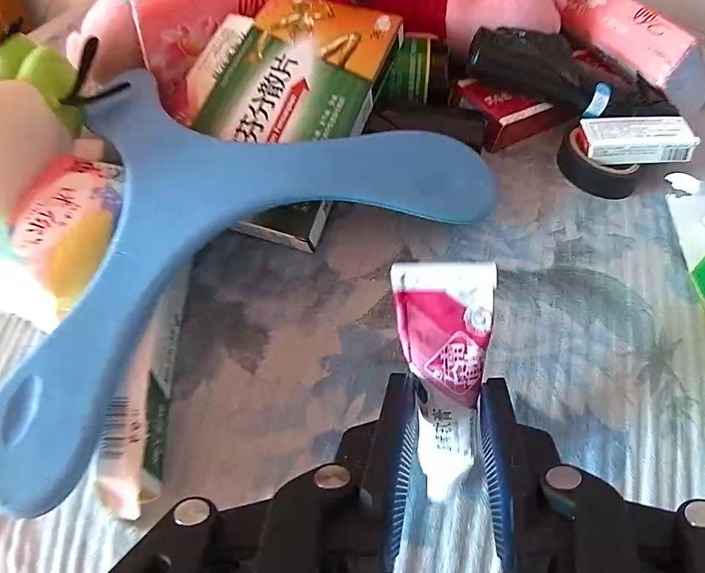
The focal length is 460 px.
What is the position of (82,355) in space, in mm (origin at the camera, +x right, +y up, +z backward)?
(-96, -24, -139)

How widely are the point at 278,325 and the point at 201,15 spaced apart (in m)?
0.198

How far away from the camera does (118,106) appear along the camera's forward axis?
8.68 inches

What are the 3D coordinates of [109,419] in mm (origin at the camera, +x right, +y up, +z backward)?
(-84, -44, -135)

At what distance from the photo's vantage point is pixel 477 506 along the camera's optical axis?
14.4 cm

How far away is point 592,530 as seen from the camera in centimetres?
5.7

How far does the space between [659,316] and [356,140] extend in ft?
0.541

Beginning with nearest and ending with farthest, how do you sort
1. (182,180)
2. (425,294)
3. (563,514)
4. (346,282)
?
(563,514) < (425,294) < (182,180) < (346,282)

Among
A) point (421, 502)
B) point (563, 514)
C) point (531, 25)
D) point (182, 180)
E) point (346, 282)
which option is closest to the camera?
point (563, 514)

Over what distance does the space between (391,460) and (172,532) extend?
0.145 feet

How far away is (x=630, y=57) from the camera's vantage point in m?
0.233

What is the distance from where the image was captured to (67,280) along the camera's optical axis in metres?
0.161

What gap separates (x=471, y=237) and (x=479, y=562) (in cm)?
14.6

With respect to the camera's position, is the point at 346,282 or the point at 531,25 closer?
the point at 346,282

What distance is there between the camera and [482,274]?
4.13 inches

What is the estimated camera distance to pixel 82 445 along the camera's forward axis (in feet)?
0.395

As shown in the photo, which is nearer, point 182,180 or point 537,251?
point 182,180

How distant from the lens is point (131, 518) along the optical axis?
5.00 inches

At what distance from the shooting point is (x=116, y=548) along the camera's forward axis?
137 millimetres

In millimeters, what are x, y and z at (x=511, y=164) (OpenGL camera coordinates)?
(89, 71, -245)

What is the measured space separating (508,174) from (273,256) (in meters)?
0.135

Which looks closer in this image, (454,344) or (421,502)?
(454,344)

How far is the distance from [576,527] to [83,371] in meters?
0.149
